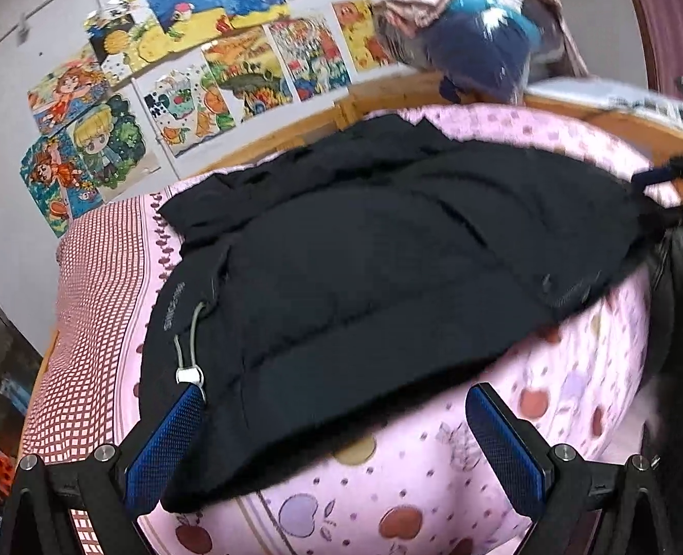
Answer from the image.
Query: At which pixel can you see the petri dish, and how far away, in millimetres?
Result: Not in this picture.
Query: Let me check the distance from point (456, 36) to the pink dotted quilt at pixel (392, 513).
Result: 816 millimetres.
